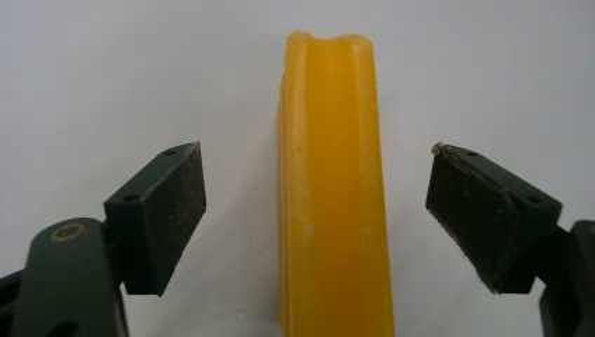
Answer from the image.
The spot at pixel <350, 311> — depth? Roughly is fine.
That's 8 centimetres.

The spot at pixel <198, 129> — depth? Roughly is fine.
That's 16 centimetres.

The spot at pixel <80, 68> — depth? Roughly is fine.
That's 16 centimetres.

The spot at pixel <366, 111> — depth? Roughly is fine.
That's 10 centimetres.

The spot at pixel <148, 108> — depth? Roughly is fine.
That's 16 centimetres.

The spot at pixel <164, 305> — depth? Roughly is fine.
That's 14 centimetres.

